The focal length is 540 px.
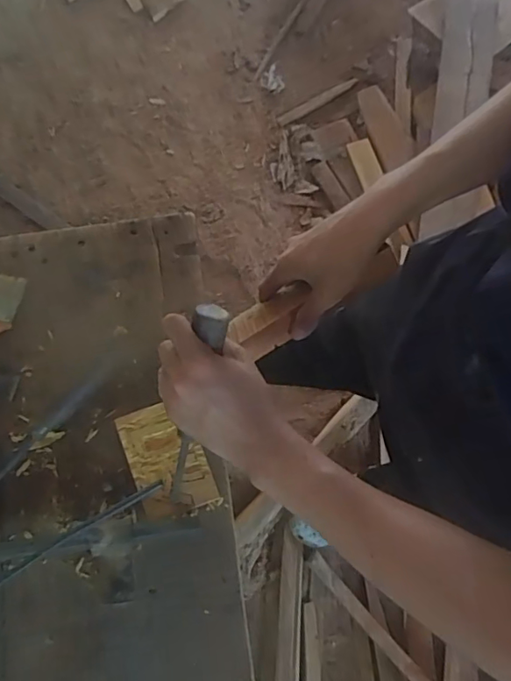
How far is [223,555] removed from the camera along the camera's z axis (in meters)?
0.57

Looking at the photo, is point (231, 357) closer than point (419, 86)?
Yes

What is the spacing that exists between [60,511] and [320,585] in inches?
35.39

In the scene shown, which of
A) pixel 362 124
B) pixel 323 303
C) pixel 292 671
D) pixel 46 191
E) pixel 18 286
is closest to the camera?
pixel 323 303

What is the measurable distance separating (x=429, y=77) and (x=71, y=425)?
1.82 meters

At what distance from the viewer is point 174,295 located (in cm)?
68.3

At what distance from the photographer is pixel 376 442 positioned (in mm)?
1431

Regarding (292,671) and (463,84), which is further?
(463,84)

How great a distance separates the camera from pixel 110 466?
0.60 metres

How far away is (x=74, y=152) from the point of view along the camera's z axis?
176.8 cm

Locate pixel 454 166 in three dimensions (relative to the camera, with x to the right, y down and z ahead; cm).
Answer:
(16.0, -13.9, 46.5)

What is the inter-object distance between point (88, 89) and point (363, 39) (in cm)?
100.5

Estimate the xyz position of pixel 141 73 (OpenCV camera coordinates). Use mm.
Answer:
(-405, -925, 1930)

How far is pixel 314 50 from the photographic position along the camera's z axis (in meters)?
2.05

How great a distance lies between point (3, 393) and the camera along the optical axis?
0.62 meters

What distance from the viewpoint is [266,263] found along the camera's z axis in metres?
1.61

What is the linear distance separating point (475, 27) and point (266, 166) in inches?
32.05

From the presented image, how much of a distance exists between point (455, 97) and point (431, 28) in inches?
11.58

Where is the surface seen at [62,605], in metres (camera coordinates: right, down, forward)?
(-0.208, 0.286, 0.542)

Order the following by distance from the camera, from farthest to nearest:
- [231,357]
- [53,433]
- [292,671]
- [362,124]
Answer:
[362,124]
[292,671]
[53,433]
[231,357]

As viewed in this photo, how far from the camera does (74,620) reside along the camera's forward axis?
0.54m

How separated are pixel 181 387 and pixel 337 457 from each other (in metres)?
1.03

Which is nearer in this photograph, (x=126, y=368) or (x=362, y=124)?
(x=126, y=368)
